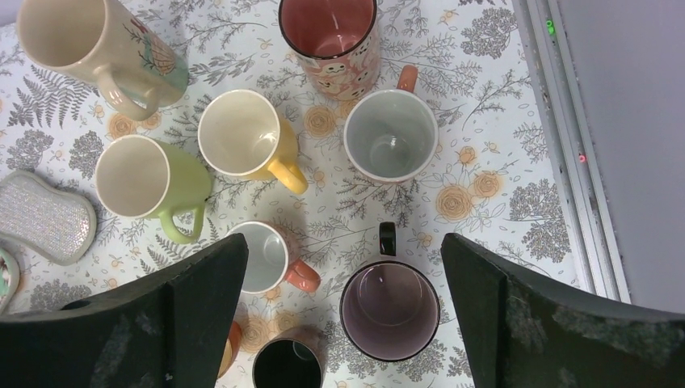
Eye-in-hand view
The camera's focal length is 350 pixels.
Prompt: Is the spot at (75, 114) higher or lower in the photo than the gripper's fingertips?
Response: Higher

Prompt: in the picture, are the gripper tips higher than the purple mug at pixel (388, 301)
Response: Yes

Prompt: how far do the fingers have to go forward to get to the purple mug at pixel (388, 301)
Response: 7.9 centimeters

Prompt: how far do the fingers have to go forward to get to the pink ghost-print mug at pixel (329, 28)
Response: 31.0 centimeters

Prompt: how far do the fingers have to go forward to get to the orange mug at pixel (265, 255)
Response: 13.0 centimeters

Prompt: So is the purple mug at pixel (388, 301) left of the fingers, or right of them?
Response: Right

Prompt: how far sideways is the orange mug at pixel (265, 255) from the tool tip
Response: Left: 9.4 centimeters

